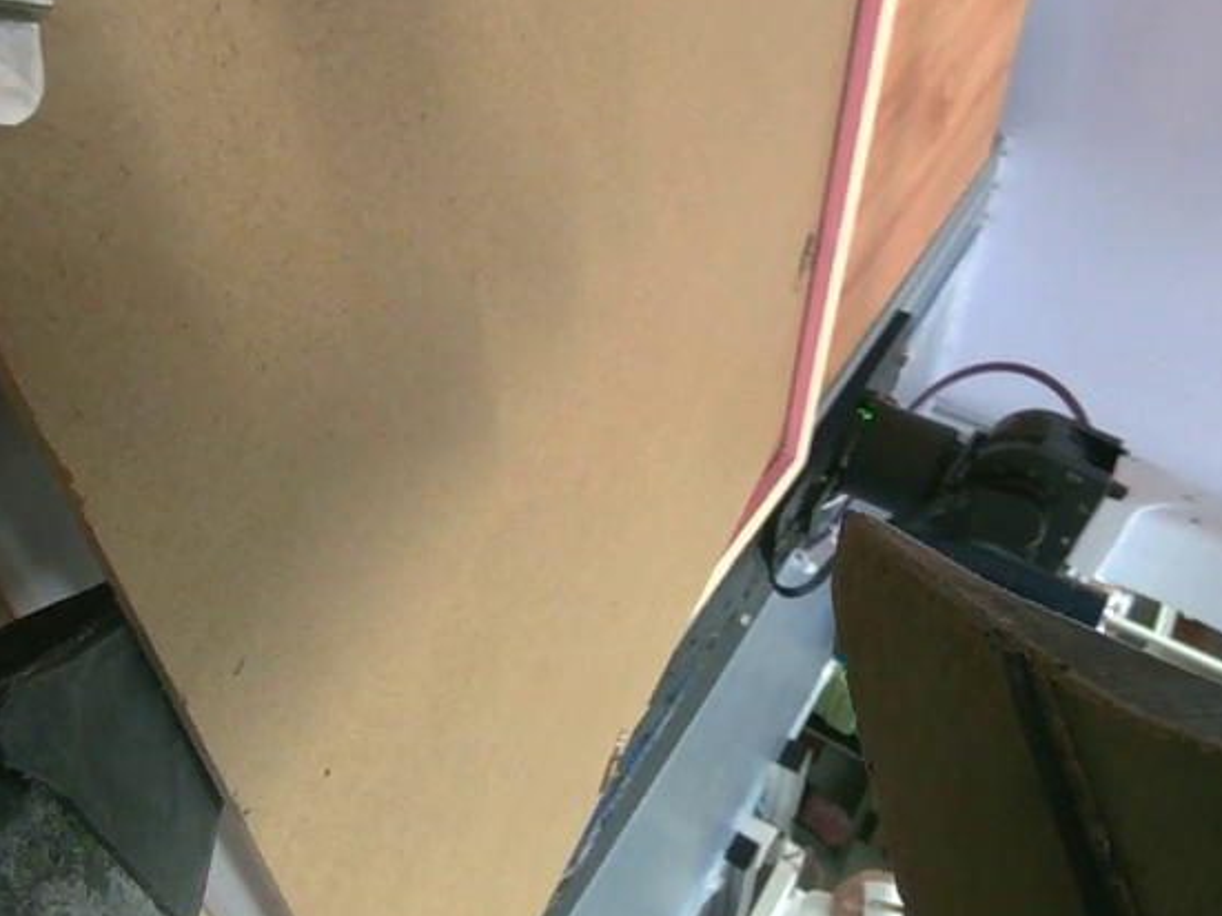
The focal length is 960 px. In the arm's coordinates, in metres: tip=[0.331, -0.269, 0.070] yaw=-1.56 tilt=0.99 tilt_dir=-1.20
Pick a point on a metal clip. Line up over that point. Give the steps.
Metal clip: at (7, 96)
Where the gripper would land: (392, 450)
Gap right in the picture ≈ -0.049 m
Gap up in the picture ≈ 0.072 m
Picture right, in the arm's axes = (cos(yaw), sin(yaw)) = (cos(-1.56), sin(-1.56)) = (0.011, -1.000)
Picture up, in the arm's axes = (-sin(yaw), cos(yaw)) = (1.000, 0.011)
Move = gap right × picture right + gap up × picture up = -0.049 × (0.011, -1.000) + 0.072 × (1.000, 0.011) = (0.071, 0.050) m
New position = tip + move = (0.331, -0.269) + (0.071, 0.050) = (0.402, -0.219) m
Distance to move = √(0.071² + 0.050²) = 0.087 m
Lined up before moving (within 0.02 m)? 0.087 ≥ 0.02, so no
